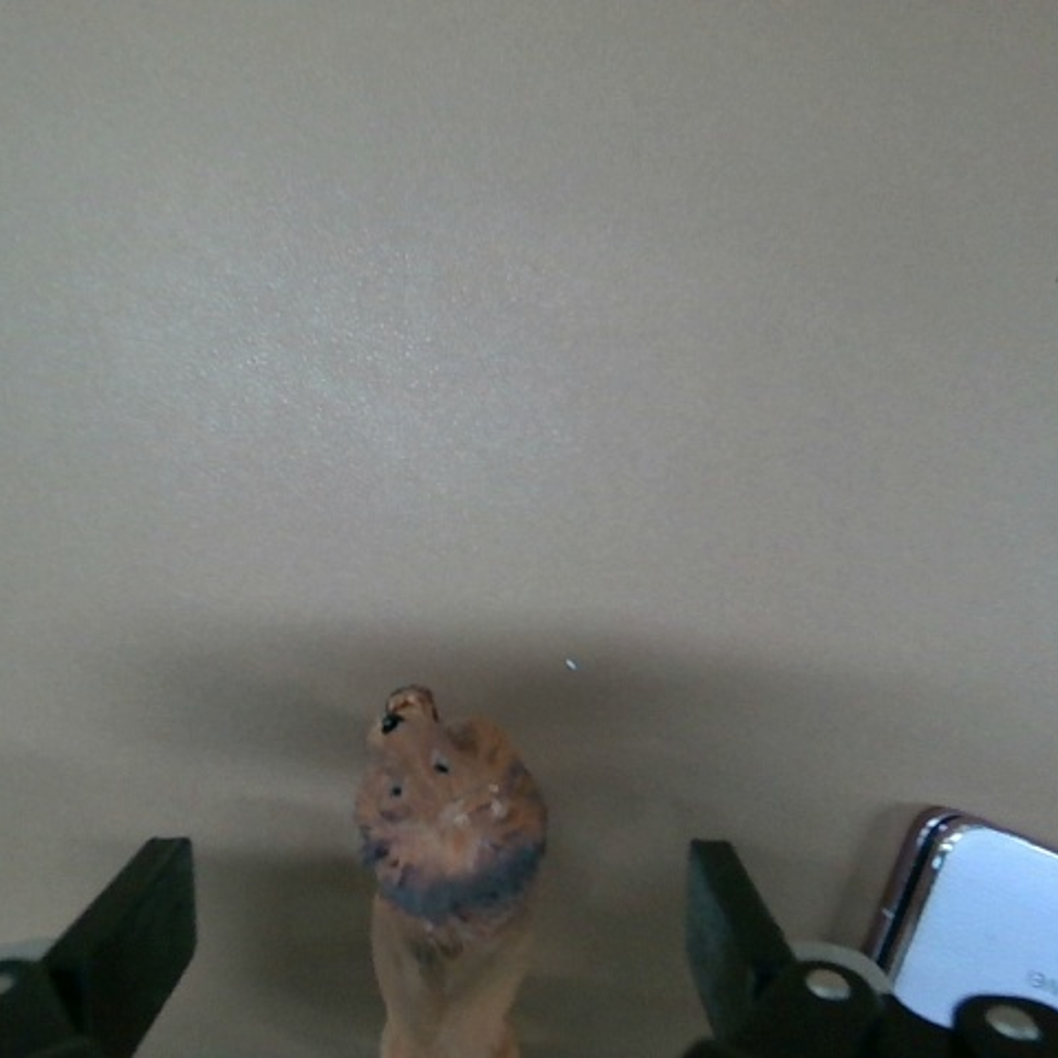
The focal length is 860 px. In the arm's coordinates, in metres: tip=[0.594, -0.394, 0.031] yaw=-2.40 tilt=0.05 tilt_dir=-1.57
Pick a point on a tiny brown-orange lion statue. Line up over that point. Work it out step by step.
Tiny brown-orange lion statue: at (452, 816)
Spot straight below the gripper: (442, 861)
Error right in the picture ~ 0.003 m
Error up in the picture ~ 0.016 m
Picture right, in the arm's axes = (cos(yaw), sin(yaw)) = (cos(-2.40), sin(-2.40)) = (-0.737, -0.675)
Picture up, in the arm's axes = (-sin(yaw), cos(yaw)) = (0.675, -0.737)
Move = error right * picture right + error up * picture up = 0.003 * (-0.737, -0.675) + 0.016 * (0.675, -0.737) = (0.009, -0.014) m
New position = tip + move = (0.594, -0.394) + (0.009, -0.014) = (0.603, -0.408) m
Distance to move = sqrt(0.009**2 + (-0.014)**2) = 0.017 m
Lined up already (within 0.02 m)? 0.017 < 0.02, so yes
